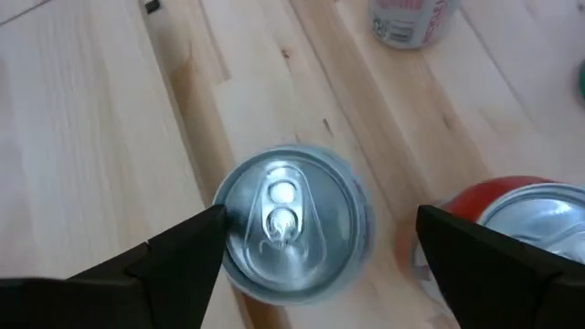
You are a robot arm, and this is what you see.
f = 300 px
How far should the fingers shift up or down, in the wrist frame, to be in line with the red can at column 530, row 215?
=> That's 0.010 m up, gripper frame.
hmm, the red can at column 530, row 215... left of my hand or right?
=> Easy: right.
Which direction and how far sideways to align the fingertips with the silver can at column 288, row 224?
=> From here, 0.013 m to the left.
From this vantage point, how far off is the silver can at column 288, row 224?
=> It's roughly 0.109 m from the lens.
